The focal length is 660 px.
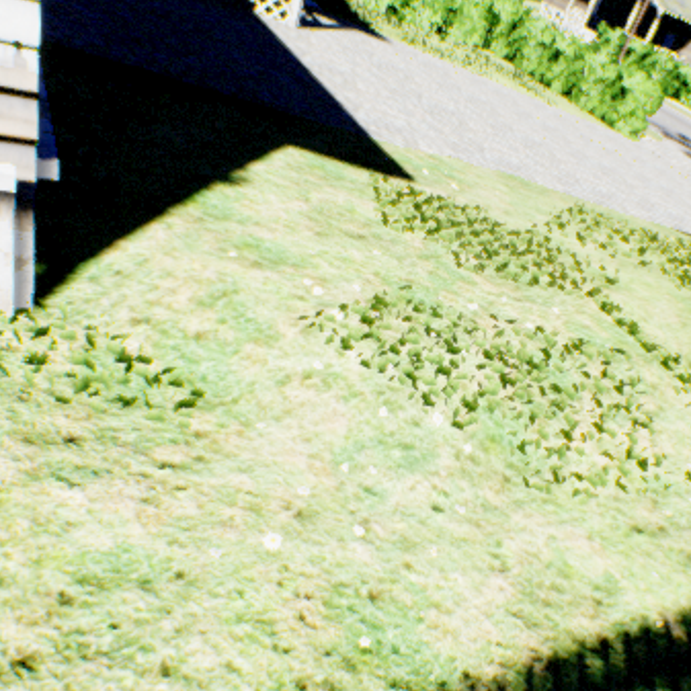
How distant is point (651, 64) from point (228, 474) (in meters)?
48.5

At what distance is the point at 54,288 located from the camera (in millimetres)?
4711

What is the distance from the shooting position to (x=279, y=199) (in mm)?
6331

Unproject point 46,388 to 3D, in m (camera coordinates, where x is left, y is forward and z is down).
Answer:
(1.63, 3.96, 0.24)

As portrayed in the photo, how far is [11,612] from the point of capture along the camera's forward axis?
2.86 metres

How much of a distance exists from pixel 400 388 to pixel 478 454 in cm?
71

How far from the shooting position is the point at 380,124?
9.94 metres

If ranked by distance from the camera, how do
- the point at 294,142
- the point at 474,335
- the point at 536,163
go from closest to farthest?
the point at 474,335, the point at 294,142, the point at 536,163

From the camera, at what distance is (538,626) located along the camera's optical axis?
3.52 meters

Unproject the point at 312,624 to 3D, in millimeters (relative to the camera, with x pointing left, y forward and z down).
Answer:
(138, 3135, 1320)

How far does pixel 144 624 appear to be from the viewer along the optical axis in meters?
2.93

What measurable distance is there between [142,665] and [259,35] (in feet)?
36.4

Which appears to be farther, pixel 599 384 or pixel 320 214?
pixel 320 214

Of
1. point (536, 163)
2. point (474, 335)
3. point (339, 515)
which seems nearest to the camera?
point (339, 515)

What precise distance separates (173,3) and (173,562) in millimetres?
10345

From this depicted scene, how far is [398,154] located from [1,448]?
6610mm

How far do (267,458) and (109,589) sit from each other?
1.20 metres

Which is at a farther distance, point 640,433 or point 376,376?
point 640,433

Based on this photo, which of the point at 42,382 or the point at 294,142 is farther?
the point at 294,142

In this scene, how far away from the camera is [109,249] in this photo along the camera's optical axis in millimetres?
4978

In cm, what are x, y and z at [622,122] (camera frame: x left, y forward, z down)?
(-1026, 2314, -827)

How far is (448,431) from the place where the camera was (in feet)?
14.6

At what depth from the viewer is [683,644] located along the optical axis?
12.0 ft
